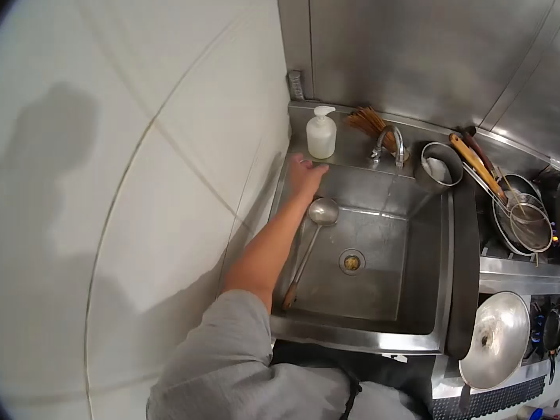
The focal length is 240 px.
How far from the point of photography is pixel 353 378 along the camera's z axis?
0.239m

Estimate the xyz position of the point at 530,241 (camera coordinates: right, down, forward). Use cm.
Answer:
(76.5, 9.9, 43.6)

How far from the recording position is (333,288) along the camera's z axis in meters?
0.948

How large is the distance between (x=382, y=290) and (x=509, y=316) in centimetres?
55.0

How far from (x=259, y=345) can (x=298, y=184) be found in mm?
385

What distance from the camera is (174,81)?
0.769 feet

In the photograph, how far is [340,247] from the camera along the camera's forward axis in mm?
1026

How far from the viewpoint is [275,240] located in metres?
0.477

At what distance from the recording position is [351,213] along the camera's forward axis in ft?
3.490

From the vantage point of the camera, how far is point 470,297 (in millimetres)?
452

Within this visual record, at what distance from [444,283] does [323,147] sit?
567 mm

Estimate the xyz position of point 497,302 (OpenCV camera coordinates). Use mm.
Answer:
(673, 303, 485)

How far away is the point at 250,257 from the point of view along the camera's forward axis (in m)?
0.423

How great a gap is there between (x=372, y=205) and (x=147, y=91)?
1019 millimetres

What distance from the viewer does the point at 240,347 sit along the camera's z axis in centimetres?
21.8

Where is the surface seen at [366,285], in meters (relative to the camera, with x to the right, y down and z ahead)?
(0.360, 0.322, 0.943)
